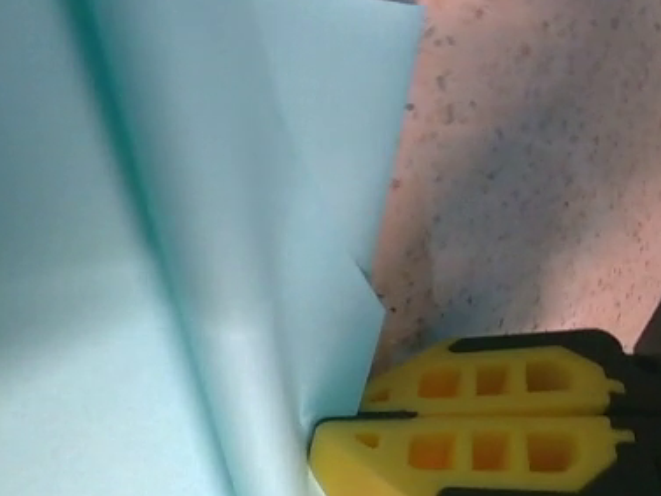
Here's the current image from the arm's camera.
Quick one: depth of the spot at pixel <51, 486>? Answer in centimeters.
Around 11.2 centimeters.

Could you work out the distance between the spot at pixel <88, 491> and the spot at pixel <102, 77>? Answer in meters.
Around 0.072 meters.

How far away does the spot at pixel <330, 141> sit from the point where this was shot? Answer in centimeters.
Around 13.1 centimeters.

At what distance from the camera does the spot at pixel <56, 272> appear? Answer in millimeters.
Around 100 millimeters.

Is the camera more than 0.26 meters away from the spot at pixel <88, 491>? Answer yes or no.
No.

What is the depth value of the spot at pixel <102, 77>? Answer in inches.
Around 3.8 inches.

